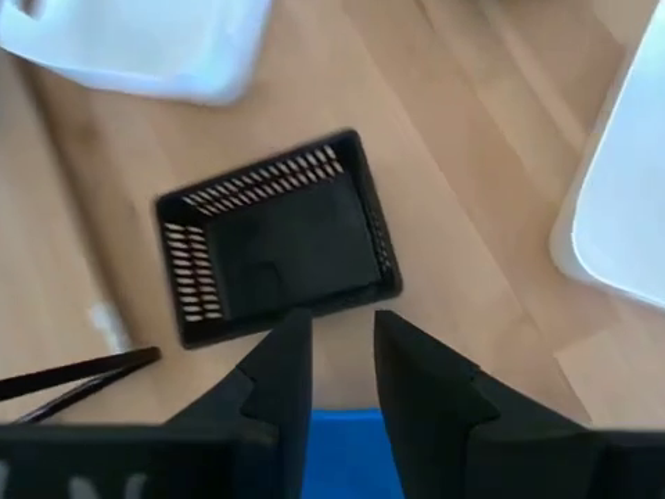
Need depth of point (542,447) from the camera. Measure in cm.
Around 4.6cm
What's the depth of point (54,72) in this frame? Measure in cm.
Around 40.2cm
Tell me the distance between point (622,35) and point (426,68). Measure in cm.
Around 12.7cm
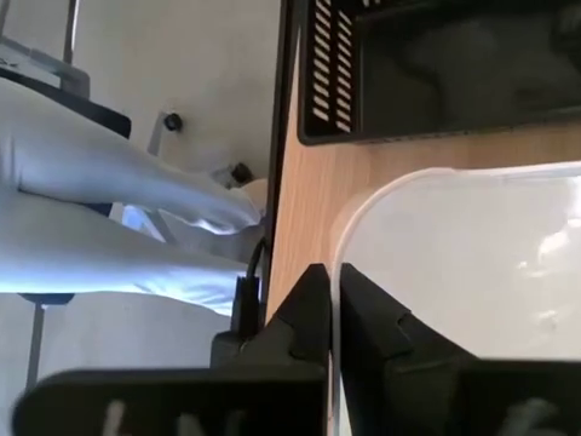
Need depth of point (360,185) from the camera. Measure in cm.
Around 23.9cm
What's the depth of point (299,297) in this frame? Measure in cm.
Around 8.0cm
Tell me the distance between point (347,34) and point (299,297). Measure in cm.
Around 22.5cm
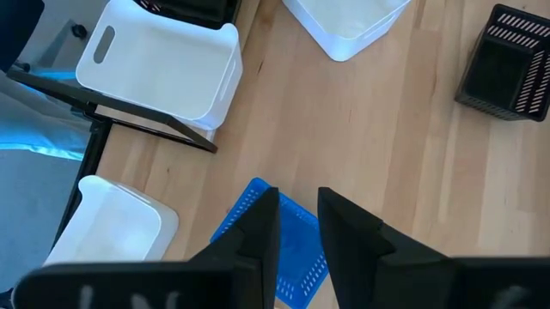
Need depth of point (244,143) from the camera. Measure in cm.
Around 45.6cm
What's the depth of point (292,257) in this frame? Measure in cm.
Around 41.2cm
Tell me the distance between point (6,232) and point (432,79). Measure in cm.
Around 174.5cm
